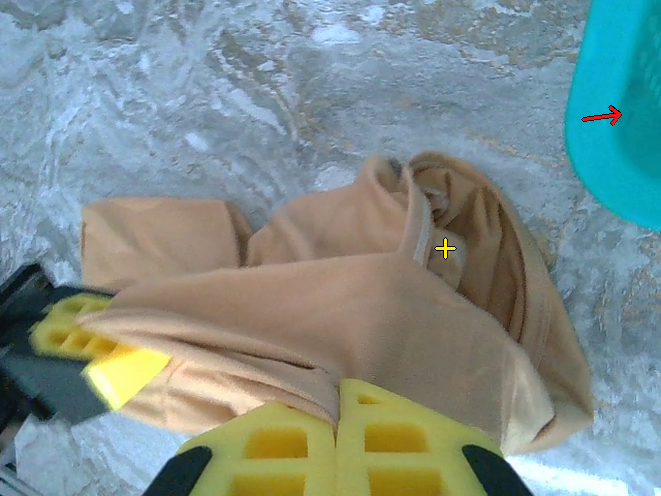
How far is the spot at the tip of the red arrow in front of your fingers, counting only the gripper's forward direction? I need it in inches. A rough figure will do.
2 inches
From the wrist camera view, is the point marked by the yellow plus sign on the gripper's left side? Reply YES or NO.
NO
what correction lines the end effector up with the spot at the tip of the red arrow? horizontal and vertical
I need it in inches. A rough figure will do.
right: 3 inches, up: 2 inches
